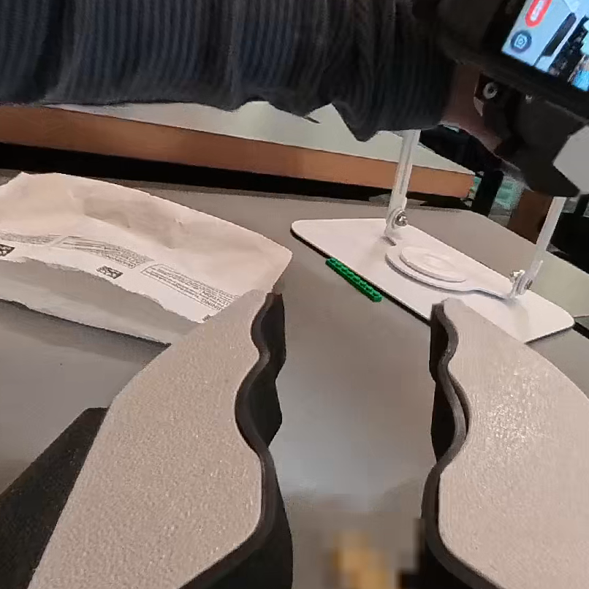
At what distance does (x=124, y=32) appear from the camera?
0.218m

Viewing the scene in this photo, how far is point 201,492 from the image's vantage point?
0.078 metres

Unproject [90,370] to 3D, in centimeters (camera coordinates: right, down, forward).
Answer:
(-9.1, 3.6, 27.9)

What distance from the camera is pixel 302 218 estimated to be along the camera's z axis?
0.564 m

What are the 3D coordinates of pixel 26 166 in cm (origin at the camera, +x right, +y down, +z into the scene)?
(-21.4, -10.1, 52.1)

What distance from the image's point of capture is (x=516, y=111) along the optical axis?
8.61 inches

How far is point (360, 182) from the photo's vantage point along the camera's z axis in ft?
2.197

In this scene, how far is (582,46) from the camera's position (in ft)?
0.557

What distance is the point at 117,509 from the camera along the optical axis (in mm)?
76

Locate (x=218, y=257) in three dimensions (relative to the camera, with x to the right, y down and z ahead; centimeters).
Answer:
(-4.7, -2.2, 39.5)

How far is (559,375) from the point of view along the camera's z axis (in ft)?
0.312

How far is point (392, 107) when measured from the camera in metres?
0.260
